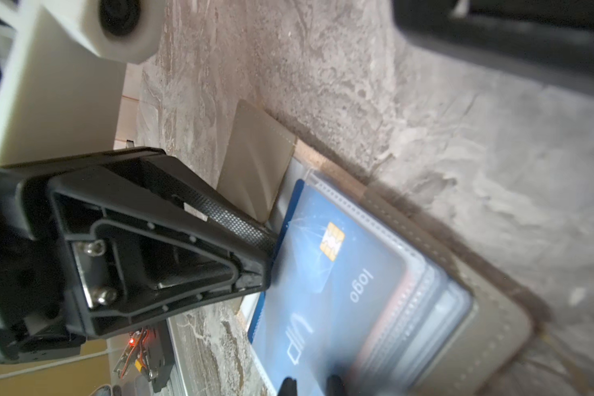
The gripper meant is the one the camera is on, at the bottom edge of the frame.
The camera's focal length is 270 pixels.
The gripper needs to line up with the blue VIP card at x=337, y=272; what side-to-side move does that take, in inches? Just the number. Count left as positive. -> -0.4
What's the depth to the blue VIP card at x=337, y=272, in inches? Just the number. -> 3.7
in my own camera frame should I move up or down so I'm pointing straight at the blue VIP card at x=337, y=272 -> up
